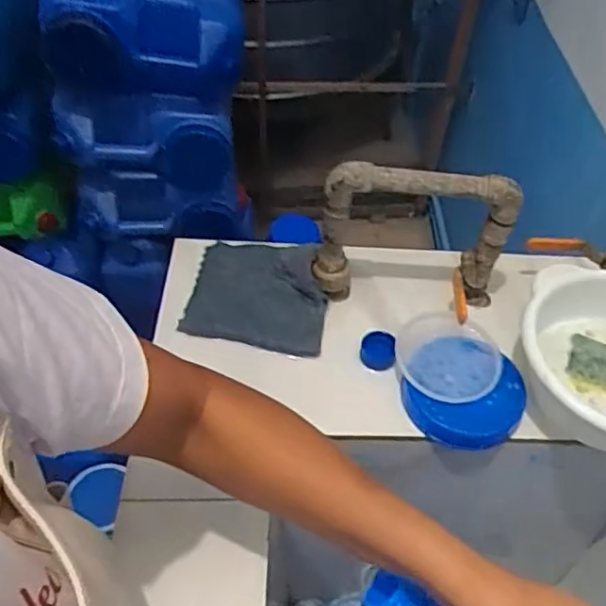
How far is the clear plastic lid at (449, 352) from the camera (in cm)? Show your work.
Edges: (395, 358), (502, 358)
Real size ≈ 10.9 cm
Size in pixels = 502 − 395 = 107 px
Focal length ≈ 610 px
Distance from the camera = focal length × real size ÷ size in pixels = 610 × 10.9 ÷ 107 = 62.1 cm
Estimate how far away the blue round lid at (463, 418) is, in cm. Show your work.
Edges: (401, 402), (526, 402)
Real size ≈ 12.5 cm
Size in pixels = 526 − 401 = 125 px
Distance from the camera = focal length × real size ÷ size in pixels = 610 × 12.5 ÷ 125 = 61.0 cm
